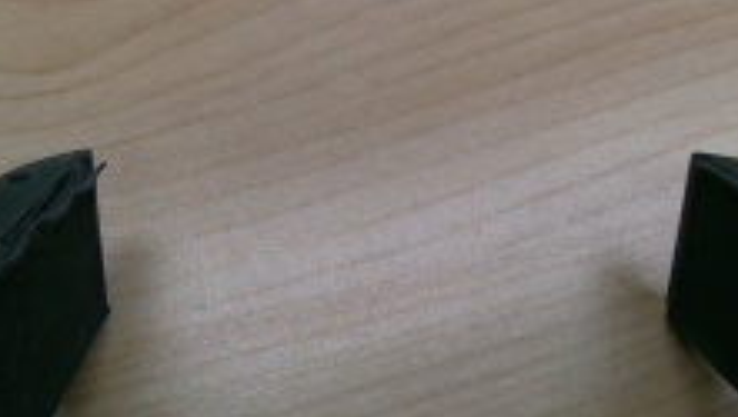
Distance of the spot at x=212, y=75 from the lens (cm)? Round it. About 12 centimeters.
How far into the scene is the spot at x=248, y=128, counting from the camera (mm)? About 114 millimeters.
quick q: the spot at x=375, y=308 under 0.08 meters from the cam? No.
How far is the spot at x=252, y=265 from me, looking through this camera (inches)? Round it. About 4 inches.
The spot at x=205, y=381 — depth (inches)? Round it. About 4 inches.
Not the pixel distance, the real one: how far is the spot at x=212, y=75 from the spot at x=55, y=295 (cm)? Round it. About 5 centimeters.
